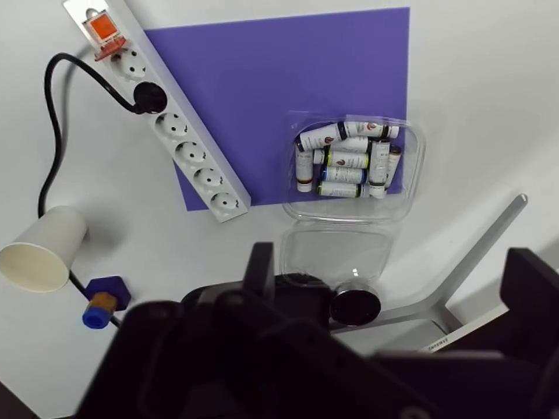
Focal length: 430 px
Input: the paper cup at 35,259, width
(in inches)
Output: Roughly 3.3 in
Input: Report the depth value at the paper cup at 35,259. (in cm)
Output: Roughly 58.6 cm
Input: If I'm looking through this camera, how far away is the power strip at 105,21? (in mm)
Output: Roughly 471 mm
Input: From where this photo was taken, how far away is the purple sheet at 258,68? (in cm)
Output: Roughly 54.4 cm
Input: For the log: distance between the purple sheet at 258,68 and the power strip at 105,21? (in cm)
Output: Roughly 17.7 cm
